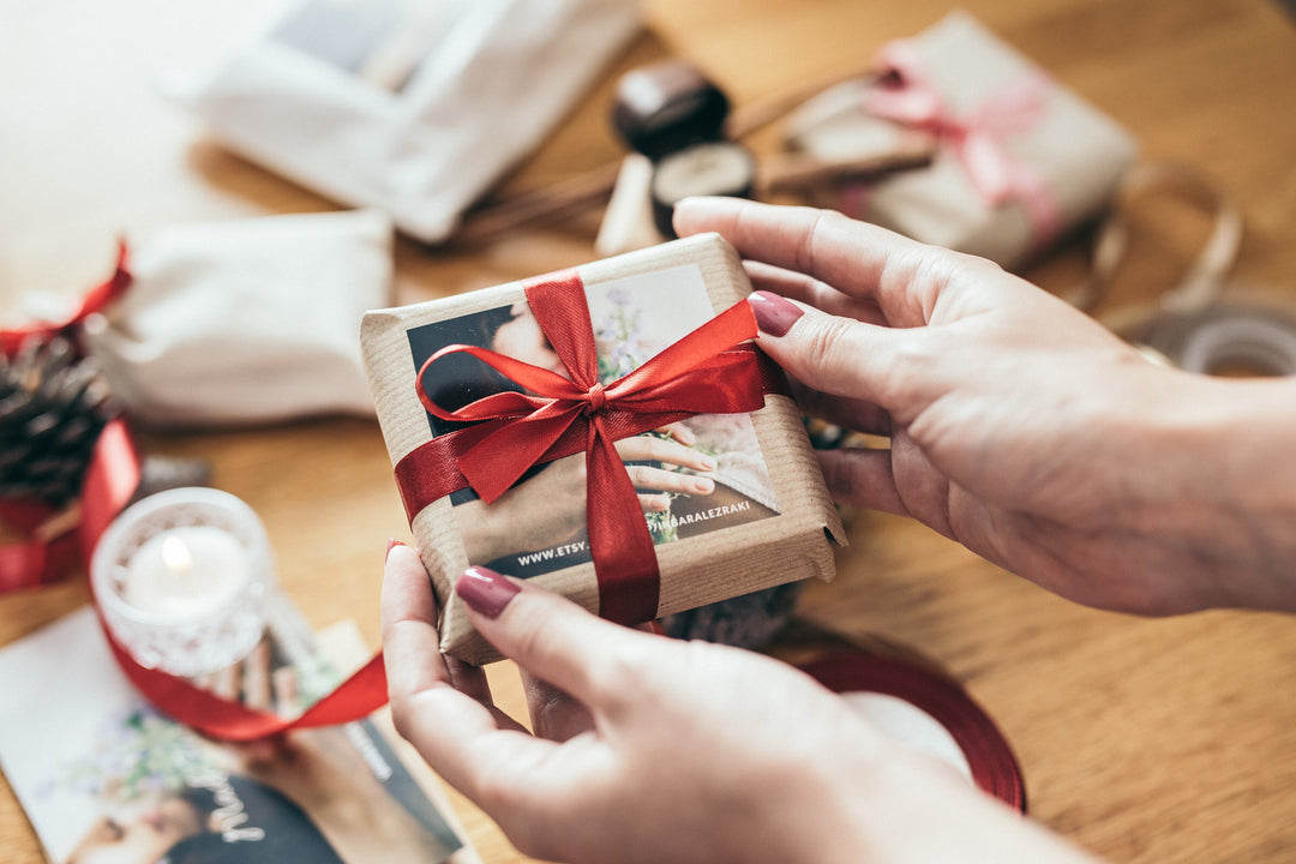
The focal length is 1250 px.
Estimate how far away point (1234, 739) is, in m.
0.387
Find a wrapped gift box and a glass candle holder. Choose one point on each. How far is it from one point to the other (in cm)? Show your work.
Wrapped gift box: at (545, 499), depth ≈ 32.0 cm
Glass candle holder: at (185, 581), depth ≈ 39.1 cm
Offset across the image ≈ 12.2 cm
Depth offset = 39.1 - 32.0 = 7.1 cm
Distance = sqrt(offset across the image^2 + depth offset^2) = sqrt(12.2^2 + 7.1^2) = 14.1 cm
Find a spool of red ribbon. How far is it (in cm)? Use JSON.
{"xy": [939, 707], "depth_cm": 36.1}
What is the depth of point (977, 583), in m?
0.418
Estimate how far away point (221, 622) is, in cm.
38.5
